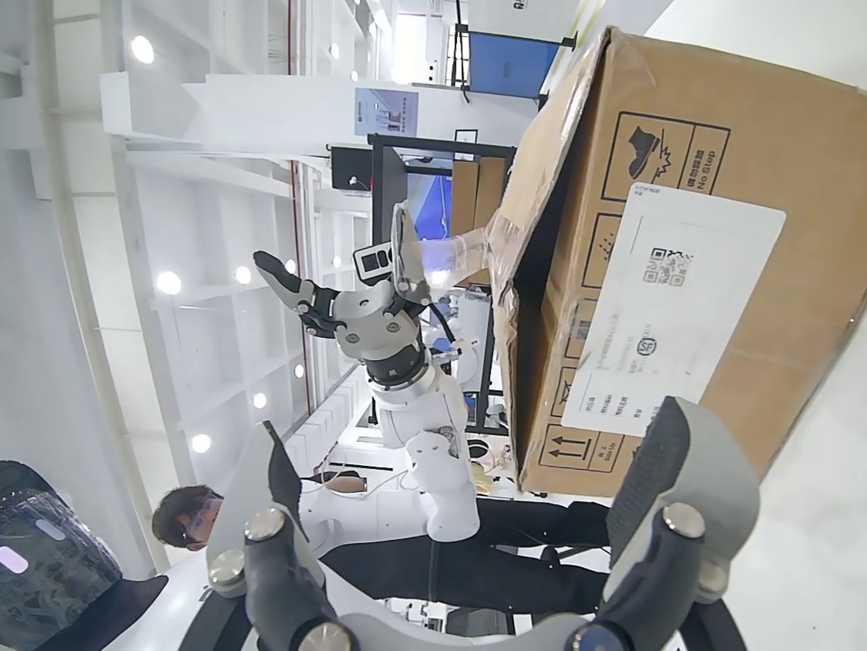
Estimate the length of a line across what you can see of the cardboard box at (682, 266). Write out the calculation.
Real span ≈ 24.5 cm
Opposite edges: (599, 495), (758, 61)
Span in pixels = √((758 - 599)² + (495 - 61)²) = 462 px
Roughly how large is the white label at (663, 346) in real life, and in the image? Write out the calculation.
Real span ≈ 13.7 cm
Opposite edges: (636, 436), (710, 195)
Span in pixels = √((710 - 636)² + (436 - 195)²) = 252 px
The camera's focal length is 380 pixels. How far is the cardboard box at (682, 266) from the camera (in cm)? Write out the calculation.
Depth = focal length · real span / span in pixels = 380 · 24.5 / 462 = 20.2 cm
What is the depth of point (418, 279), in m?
0.305
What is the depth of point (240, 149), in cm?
394.7
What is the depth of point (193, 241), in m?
4.227
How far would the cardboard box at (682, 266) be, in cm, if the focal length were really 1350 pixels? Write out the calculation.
Depth = focal length · real span / span in pixels = 1350 · 24.5 / 462 = 71.6 cm
